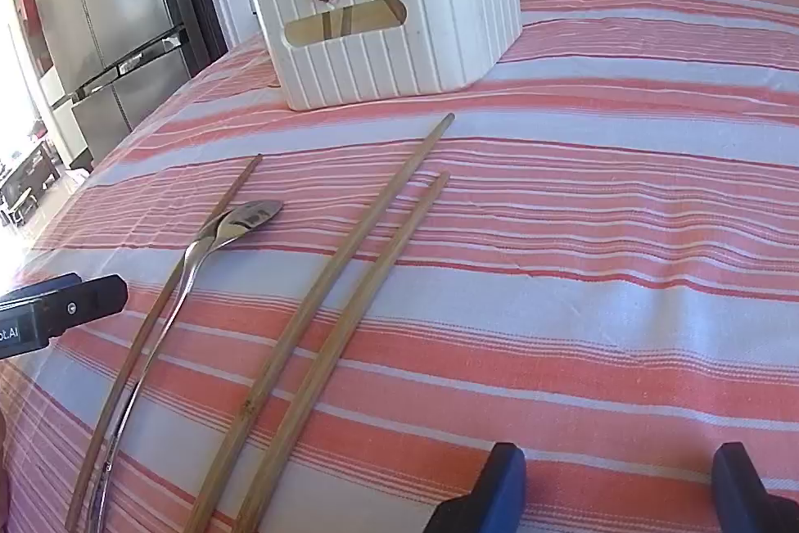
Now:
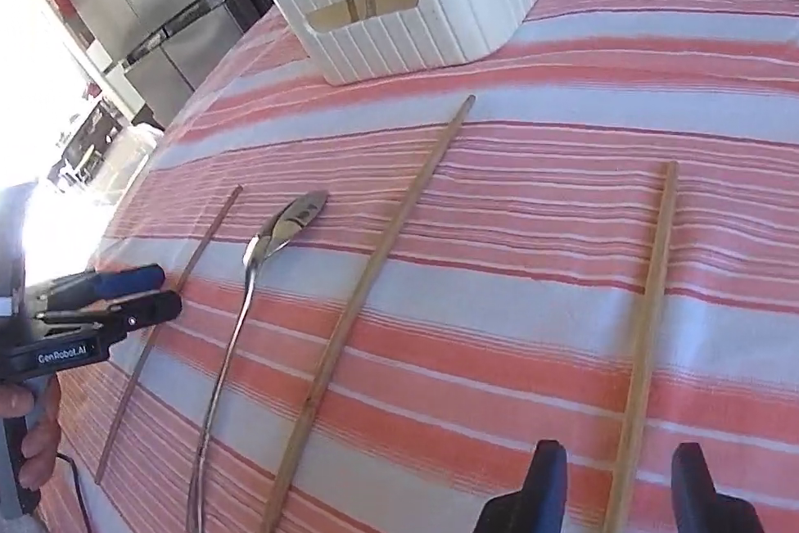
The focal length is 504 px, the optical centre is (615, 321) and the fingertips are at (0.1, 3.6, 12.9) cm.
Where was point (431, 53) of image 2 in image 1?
[406, 79]
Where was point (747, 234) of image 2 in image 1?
[755, 236]
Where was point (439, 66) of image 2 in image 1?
[412, 94]
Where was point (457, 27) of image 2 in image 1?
[438, 52]
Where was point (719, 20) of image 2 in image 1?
[695, 68]
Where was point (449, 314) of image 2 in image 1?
[430, 312]
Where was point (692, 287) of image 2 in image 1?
[708, 282]
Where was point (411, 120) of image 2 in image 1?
[382, 137]
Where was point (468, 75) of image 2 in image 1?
[444, 102]
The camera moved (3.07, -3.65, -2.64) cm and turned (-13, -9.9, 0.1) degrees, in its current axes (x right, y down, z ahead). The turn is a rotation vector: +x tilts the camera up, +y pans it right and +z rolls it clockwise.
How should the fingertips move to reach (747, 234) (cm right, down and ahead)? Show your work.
In image 1: (755, 236)
Lens distortion: small
With the camera's turn undone = (755, 236) rotated by (13, 9.9, -0.1) degrees = (869, 100)
Parallax in y = 100 − 234 = -134 px
Pixels from centre = 100 − 321 = -221 px
Depth = (focal length × move down − pixels from centre × move ahead) ÷ parallax = (504 × (-3.65) − (-221) × (-2.64)) ÷ (-134) = (-1839.6 − 583.44) ÷ (-134) = -2423.04 ÷ (-134) = 18.1 cm
Right of the camera ≈ 4.9 cm
Down from the camera ≈ -3.2 cm
From the fingertips = (right, down, depth) − fingertips = (4.9, -3.2, 18.1) − (0.1, 3.6, 12.9) = (4.8, -6.8, 5.2) cm
Would closing now pinch that exact spot? no
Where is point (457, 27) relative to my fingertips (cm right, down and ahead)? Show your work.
In image 1: (438, 52)
Lens distortion: large, but it mostly cancels out here
With the camera's turn undone = (438, 52) rotated by (13, 9.9, -0.1) degrees = (510, -99)
Parallax in y = -99 − 27 = -126 px
Pixels from centre = -99 − 321 = -420 px
Depth = (focal length × move down − pixels from centre × move ahead) ÷ parallax = (504 × (-3.65) − (-420) × (-2.64)) ÷ (-126) = (-1839.6 − 1108.8) ÷ (-126) = -2948.4 ÷ (-126) = 23.4 cm
Right of the camera ≈ -8.8 cm
Down from the camera ≈ -16.2 cm
From the fingertips = (right, down, depth) − fingertips = (-8.8, -16.2, 23.4) − (0.1, 3.6, 12.9) = (-8.9, -19.8, 10.5) cm
Would closing now pinch that exact spot? no
